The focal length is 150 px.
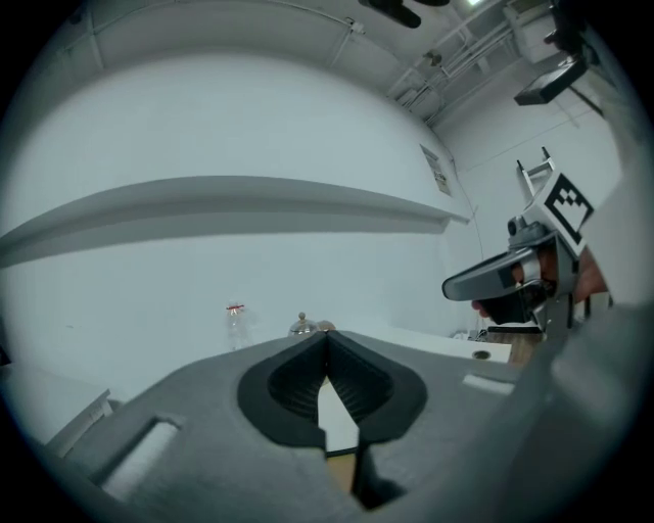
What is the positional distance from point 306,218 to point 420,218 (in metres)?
0.972

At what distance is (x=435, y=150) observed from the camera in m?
1.428

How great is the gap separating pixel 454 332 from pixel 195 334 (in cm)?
192.1

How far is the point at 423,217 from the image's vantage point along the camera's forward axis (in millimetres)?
1144

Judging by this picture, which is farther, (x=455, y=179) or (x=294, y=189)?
(x=455, y=179)

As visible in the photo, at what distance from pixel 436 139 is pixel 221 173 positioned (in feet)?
9.090

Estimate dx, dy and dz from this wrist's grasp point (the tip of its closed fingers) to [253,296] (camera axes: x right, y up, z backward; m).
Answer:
(-0.280, -0.083, -0.414)

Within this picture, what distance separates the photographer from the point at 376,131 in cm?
84.8

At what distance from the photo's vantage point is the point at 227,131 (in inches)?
16.40

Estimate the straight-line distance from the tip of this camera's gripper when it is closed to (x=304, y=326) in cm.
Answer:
39.8

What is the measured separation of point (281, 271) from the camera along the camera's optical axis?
58.5cm

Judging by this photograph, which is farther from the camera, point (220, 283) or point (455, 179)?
point (455, 179)

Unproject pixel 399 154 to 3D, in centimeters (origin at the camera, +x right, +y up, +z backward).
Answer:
(49.5, 73.8, -90.6)

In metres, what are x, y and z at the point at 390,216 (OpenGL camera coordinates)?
(0.402, 0.281, -0.935)

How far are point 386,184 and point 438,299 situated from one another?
39.35 inches

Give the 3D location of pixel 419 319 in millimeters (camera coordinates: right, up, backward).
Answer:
(622, -410, -929)

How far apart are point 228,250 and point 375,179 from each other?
0.738 m

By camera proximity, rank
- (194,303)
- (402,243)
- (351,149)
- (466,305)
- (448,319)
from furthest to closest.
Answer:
(466,305), (448,319), (402,243), (351,149), (194,303)

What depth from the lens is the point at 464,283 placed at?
0.409 feet

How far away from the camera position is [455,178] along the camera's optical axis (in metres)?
1.558

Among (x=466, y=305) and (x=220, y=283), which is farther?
(x=466, y=305)

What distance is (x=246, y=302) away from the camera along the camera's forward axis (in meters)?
0.509

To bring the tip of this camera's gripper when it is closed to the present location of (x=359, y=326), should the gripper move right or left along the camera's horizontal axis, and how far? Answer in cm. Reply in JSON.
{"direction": "right", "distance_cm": 14.0}

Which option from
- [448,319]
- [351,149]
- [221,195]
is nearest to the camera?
[221,195]

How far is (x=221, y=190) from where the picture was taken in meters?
0.465

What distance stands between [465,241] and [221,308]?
7.113 feet

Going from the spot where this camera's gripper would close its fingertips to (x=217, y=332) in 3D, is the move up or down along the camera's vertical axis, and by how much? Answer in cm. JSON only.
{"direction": "down", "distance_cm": 20.3}
